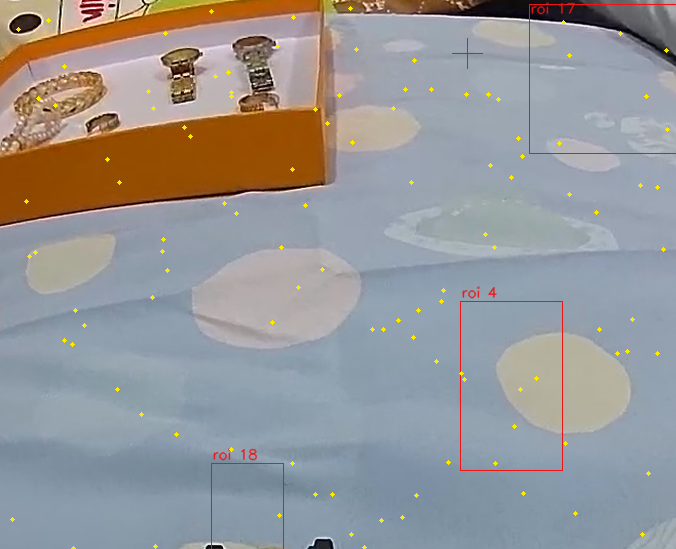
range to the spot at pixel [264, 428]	149 mm.
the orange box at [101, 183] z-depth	232 mm.
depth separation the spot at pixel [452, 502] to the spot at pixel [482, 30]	256 mm.
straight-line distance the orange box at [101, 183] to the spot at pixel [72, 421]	109 mm.
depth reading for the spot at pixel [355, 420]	149 mm.
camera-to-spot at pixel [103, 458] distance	145 mm.
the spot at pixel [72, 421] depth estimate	155 mm.
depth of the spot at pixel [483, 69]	325 mm.
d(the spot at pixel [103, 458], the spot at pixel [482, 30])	350 mm.
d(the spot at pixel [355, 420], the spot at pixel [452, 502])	32 mm.
